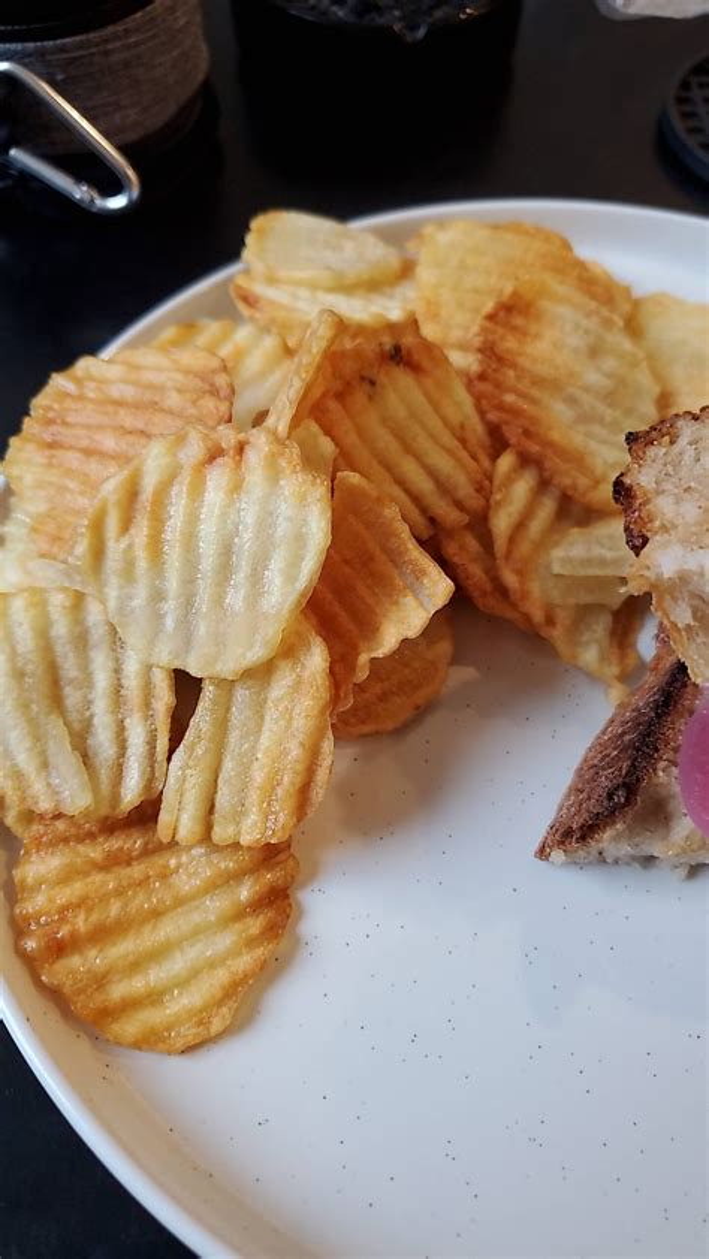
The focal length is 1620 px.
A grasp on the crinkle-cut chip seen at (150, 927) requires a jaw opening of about 2.0 inches.
